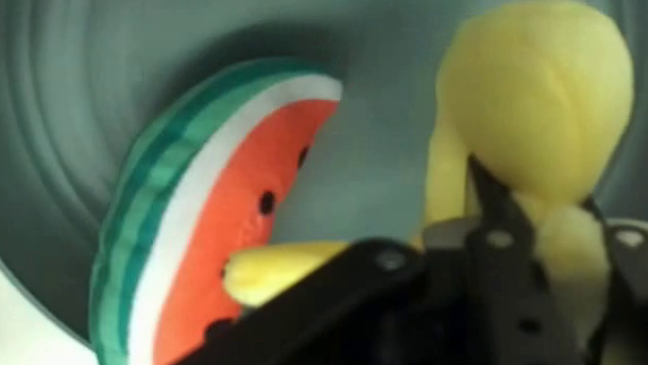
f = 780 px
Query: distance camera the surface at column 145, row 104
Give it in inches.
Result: about 10.8 inches
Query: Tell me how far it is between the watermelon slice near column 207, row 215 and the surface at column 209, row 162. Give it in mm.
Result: about 14 millimetres
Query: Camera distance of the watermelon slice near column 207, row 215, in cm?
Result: about 20.3 centimetres
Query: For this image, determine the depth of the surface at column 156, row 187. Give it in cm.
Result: about 20.0 centimetres
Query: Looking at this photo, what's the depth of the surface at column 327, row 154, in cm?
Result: about 28.6 centimetres
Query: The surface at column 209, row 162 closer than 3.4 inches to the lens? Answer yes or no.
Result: no
